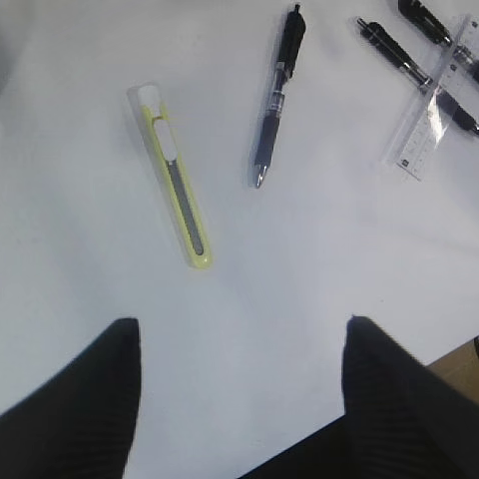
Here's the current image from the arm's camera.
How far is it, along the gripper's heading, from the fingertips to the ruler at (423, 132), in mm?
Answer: Approx. 306 mm.
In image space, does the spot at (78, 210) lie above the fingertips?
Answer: Yes.
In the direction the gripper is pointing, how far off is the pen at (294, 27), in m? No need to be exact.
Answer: Approx. 0.30 m.
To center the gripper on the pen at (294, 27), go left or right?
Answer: Right.
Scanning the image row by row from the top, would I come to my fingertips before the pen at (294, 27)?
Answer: No.
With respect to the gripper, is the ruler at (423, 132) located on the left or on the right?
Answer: Right.
